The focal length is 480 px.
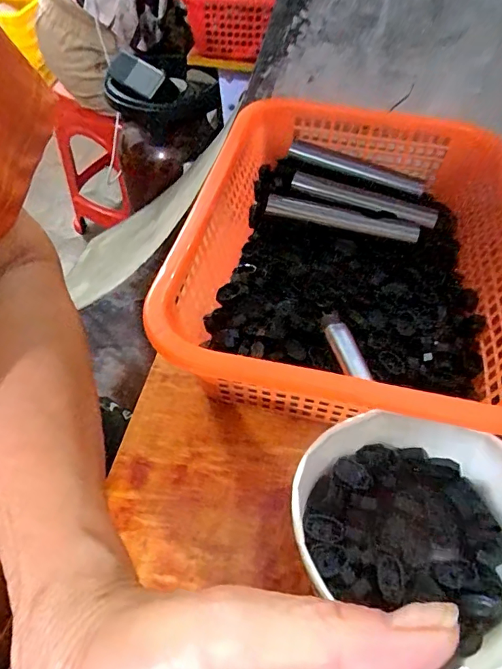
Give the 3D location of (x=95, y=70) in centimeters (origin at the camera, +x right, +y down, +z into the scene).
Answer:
(-33.6, -57.0, 102.8)

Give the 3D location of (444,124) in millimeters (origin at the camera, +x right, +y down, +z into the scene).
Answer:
(177, -192, 435)

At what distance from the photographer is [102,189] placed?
1773 millimetres

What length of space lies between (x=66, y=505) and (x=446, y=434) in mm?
206

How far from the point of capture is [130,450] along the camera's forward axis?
1.059 ft

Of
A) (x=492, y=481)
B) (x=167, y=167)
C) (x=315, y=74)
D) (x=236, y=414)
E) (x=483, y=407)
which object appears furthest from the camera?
(x=167, y=167)

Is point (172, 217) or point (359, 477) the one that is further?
point (172, 217)

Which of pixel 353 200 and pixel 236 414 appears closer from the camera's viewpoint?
pixel 236 414

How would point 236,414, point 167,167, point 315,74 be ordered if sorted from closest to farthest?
1. point 236,414
2. point 315,74
3. point 167,167

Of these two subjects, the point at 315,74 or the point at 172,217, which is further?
the point at 172,217

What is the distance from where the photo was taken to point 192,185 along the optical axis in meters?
0.887

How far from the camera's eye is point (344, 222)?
43.7 cm

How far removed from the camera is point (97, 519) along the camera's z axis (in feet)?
0.580

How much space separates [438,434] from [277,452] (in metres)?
0.107

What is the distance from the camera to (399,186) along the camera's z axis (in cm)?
46.8

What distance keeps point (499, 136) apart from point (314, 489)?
375 millimetres

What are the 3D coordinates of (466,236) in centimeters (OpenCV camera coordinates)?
(18.3, -8.4, 40.5)

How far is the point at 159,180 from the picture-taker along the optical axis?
101.0 cm

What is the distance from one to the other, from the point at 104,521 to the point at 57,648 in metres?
0.043

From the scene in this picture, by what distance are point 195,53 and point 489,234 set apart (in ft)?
2.117

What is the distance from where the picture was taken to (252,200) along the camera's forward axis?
47.2 centimetres

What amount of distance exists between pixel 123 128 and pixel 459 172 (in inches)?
29.01

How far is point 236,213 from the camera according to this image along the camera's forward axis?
48.3cm
